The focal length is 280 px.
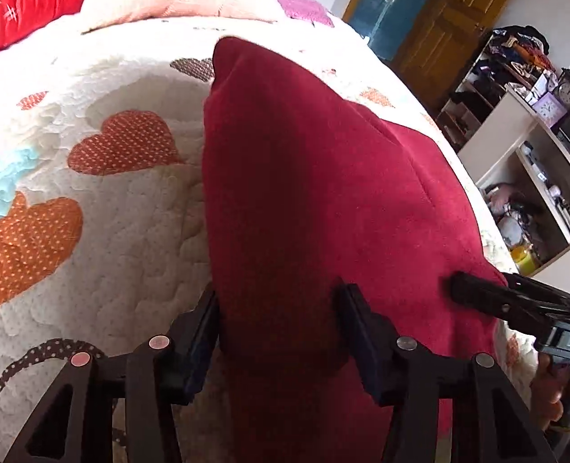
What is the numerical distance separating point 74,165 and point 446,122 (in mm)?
2445

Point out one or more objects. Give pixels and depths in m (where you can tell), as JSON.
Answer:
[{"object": "wooden door", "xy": [460, 7]}, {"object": "dark red fleece garment", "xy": [311, 183], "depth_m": 0.129}, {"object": "quilted bed", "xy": [60, 183], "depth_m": 0.152}]

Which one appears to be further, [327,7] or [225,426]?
[327,7]

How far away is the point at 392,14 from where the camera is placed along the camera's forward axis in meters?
2.197

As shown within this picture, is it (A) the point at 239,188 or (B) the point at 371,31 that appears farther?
(B) the point at 371,31

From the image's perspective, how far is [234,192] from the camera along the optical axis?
0.381 ft

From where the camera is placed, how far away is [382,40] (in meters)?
2.495

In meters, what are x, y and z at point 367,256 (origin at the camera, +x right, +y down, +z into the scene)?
(0.042, 0.013, 0.136)

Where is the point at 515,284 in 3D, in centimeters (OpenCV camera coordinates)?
(19.0, 4.4, 16.7)

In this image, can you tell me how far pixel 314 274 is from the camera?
11.7 cm

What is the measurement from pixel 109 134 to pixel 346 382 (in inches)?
9.56

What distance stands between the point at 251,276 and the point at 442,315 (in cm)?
11.6

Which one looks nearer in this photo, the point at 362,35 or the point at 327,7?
the point at 327,7

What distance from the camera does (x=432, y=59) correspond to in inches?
80.89

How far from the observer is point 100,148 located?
0.180 metres

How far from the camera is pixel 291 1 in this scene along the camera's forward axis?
1.983 ft

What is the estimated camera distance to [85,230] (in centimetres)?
14.2

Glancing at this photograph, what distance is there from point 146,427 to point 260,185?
9.8cm
